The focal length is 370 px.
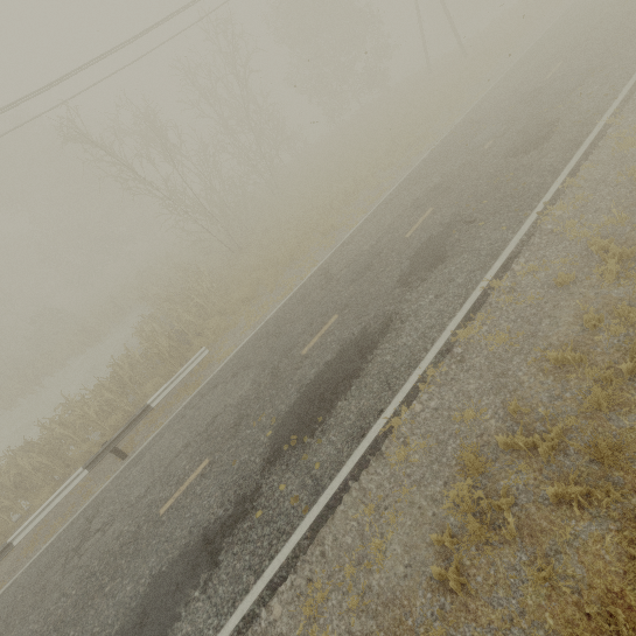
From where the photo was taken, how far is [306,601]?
5944mm

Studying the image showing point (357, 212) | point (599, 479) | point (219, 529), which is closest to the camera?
point (599, 479)

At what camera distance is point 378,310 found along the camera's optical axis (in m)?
9.98

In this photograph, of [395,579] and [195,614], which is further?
[195,614]

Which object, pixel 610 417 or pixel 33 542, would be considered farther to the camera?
pixel 33 542

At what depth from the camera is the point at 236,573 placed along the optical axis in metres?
6.99

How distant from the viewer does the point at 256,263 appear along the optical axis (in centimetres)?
1940

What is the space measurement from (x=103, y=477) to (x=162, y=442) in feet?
9.45

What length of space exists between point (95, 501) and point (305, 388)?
24.8 ft

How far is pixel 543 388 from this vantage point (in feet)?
20.5

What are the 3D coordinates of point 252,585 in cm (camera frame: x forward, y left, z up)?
(668, 110, -453)

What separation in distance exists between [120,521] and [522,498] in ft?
31.1

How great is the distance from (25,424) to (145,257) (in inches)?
943

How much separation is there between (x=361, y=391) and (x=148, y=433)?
846 cm

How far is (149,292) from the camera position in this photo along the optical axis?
2422cm

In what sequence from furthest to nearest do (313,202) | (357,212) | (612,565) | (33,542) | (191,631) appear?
(313,202)
(357,212)
(33,542)
(191,631)
(612,565)

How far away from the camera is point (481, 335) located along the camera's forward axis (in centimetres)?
777

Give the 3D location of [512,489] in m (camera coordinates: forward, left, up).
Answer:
(5.50, -2.83, -2.47)

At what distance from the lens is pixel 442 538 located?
5287 mm

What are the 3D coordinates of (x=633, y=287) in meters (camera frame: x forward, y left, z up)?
(6.55, -5.67, 0.56)

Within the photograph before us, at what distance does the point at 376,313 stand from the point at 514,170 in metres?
6.40

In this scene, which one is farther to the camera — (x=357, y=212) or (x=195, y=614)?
(x=357, y=212)

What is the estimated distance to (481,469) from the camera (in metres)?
5.83
